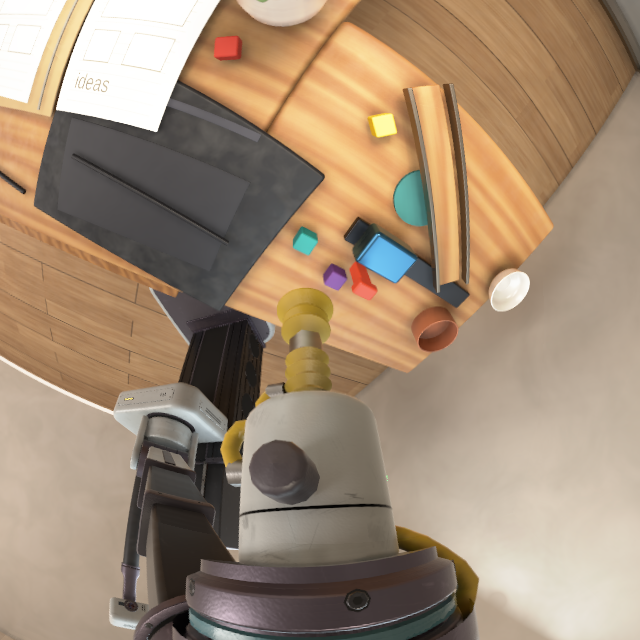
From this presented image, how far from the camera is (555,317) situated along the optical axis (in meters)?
1.016

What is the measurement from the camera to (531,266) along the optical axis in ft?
3.959

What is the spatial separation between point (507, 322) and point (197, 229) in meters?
1.450

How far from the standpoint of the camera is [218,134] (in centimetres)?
35.6

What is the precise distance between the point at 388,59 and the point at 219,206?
14.63 inches

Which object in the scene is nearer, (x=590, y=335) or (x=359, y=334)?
(x=359, y=334)

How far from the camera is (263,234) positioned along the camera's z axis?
0.483 meters

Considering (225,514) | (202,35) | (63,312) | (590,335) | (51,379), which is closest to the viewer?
(202,35)

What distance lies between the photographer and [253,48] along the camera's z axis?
0.278m

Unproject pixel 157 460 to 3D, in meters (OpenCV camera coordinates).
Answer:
(-0.297, 0.257, 0.419)

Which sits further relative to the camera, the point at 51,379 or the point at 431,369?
the point at 51,379

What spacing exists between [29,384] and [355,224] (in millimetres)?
3511

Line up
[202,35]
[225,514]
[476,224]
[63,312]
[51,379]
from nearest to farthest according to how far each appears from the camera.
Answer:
[202,35] → [476,224] → [225,514] → [63,312] → [51,379]

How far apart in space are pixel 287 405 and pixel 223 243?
18.30 inches

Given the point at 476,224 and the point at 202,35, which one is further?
the point at 476,224

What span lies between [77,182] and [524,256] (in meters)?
0.980

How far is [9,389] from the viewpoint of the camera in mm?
1619

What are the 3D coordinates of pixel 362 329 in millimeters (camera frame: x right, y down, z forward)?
(102, 23, 681)

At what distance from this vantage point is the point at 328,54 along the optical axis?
0.295m

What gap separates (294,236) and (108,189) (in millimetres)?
368

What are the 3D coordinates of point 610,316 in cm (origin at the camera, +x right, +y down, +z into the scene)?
(122.5, -1.5, 75.5)

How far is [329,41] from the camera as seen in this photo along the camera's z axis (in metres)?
0.282

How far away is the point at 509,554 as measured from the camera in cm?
73.3
